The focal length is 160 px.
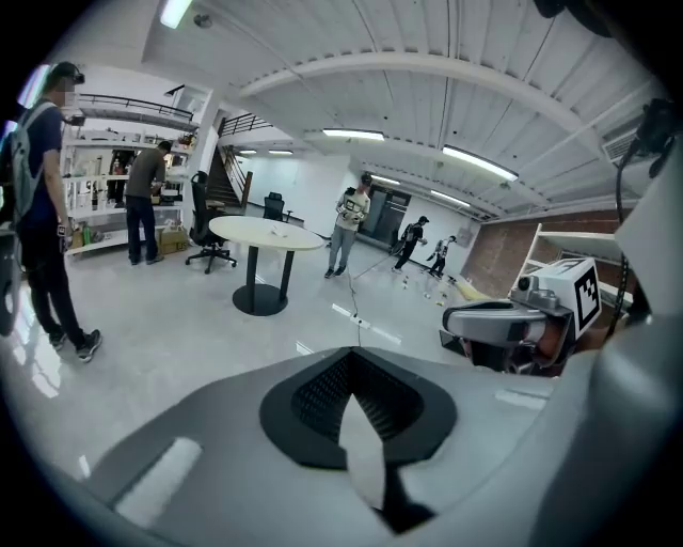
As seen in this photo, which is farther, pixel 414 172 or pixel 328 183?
pixel 328 183

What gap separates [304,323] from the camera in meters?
1.536

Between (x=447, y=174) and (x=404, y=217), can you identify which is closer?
(x=447, y=174)

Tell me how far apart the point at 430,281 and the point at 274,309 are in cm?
437.1

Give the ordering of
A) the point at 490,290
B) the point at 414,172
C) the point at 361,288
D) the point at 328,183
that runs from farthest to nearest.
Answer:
the point at 328,183
the point at 414,172
the point at 490,290
the point at 361,288

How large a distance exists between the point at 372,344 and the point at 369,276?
195.2 centimetres

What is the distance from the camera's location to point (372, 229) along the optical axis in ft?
22.001

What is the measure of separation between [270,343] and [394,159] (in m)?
5.072

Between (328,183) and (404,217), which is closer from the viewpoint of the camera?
(328,183)

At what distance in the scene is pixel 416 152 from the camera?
271.7 cm

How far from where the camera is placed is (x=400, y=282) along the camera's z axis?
3.590 metres

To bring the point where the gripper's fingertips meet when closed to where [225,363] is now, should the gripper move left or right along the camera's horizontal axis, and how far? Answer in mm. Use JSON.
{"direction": "left", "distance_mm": 843}

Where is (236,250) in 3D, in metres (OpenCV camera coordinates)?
(-1.903, -0.388, 2.453)

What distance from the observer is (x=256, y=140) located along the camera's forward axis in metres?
4.244

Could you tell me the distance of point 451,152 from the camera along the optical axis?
1.896m

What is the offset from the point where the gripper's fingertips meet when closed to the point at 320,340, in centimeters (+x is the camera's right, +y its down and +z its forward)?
(-24.7, 56.1, 129.0)

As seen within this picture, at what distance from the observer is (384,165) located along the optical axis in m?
4.625

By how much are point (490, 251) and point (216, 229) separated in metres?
6.270

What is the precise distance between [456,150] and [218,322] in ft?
11.852

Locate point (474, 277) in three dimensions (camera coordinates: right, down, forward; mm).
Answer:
(4229, 140, 4555)

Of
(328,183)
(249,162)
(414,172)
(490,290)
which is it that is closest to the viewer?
(490,290)

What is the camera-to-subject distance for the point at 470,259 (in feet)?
17.704

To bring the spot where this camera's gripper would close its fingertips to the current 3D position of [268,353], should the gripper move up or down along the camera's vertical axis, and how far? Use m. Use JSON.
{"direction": "down", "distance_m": 0.561}

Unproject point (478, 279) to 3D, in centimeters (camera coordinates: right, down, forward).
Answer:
(412.0, 19.9, 424.0)

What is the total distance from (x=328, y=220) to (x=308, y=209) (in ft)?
2.895

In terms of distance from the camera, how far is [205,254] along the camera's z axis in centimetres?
175.6

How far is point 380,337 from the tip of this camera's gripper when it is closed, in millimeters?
1752
